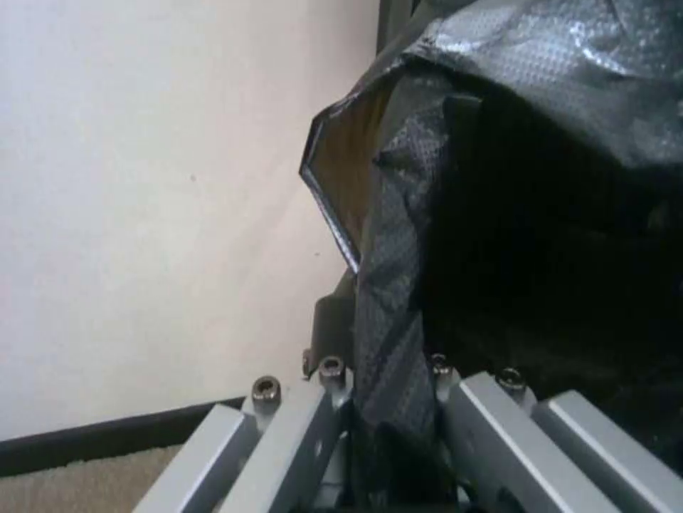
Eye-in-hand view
Camera distance of the point at x=279, y=140 (inches)? Answer: Estimated at 14.9 inches.
Camera distance of the point at x=134, y=38 (inches)? Answer: Estimated at 12.3 inches.
Camera distance of the point at x=284, y=245 (inches)? Answer: Estimated at 17.3 inches.
Camera distance of the point at x=250, y=147 (inches)? Answer: Estimated at 14.8 inches.
Camera distance of the point at x=103, y=361 (inches)? Answer: Estimated at 18.3 inches.
Camera distance of the point at x=114, y=400 (inches)? Answer: Estimated at 19.8 inches.
So is the point at x=115, y=158 further from the camera than 20 inches, would you say? Answer: Nope.
